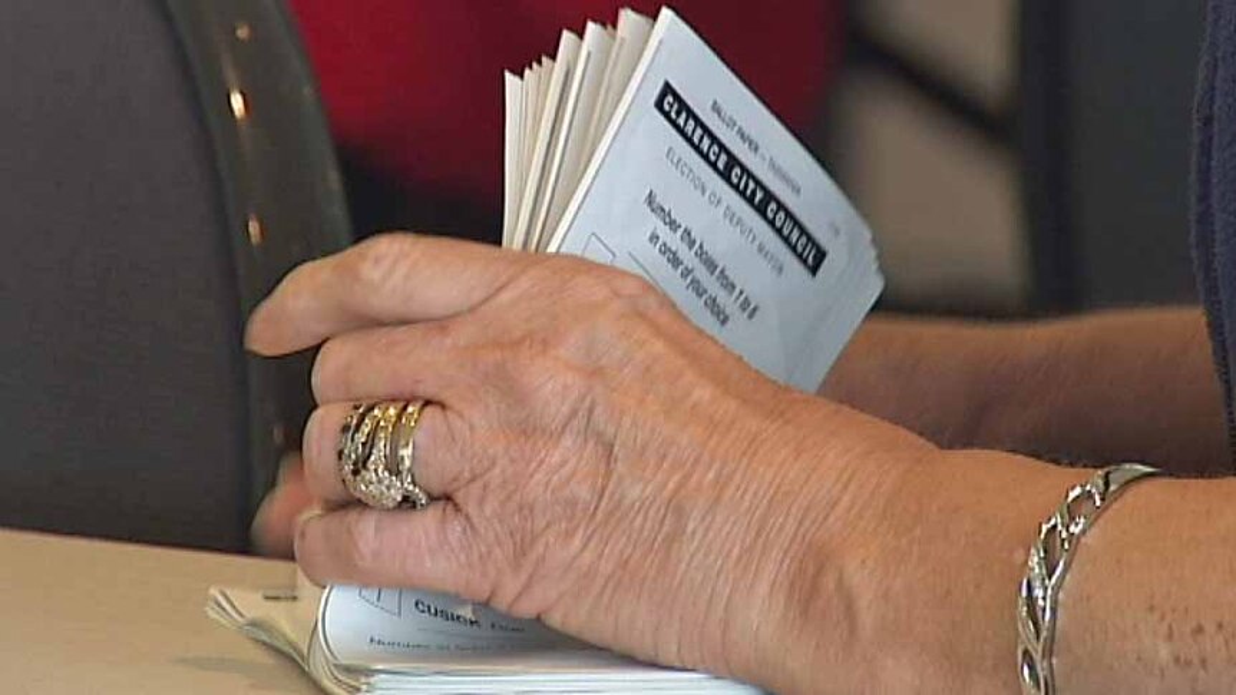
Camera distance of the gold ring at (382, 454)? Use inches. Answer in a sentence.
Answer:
The distance between the lens and the gold ring at (382, 454) is 26.7in.
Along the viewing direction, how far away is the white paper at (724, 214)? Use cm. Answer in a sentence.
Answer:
The distance from the camera to the white paper at (724, 214) is 70.4cm.
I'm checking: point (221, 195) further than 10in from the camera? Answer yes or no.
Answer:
yes
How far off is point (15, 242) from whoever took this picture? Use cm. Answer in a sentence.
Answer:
Relative to the camera, point (15, 242) sits at a depth of 92.8cm.
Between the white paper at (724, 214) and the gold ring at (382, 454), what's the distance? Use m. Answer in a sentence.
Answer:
The real-world distance between the white paper at (724, 214) and the gold ring at (382, 454) is approximately 0.100m.
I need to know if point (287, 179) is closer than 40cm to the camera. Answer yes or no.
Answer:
no
